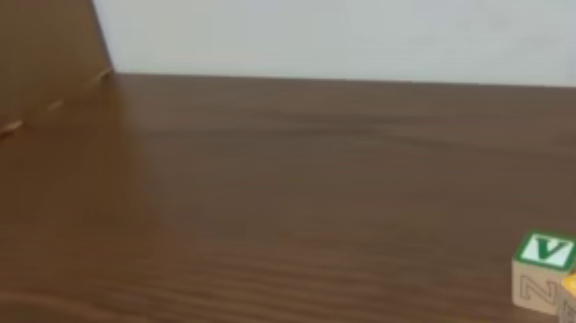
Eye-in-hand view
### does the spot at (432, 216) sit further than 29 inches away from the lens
No

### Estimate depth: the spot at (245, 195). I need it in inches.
Depth: 19.7 inches.

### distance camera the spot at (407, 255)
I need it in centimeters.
About 40.2 centimeters.

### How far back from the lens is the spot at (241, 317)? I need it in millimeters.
381 millimeters from the camera.

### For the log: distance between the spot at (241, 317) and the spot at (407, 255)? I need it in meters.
~0.103 meters

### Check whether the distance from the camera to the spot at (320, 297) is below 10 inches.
No

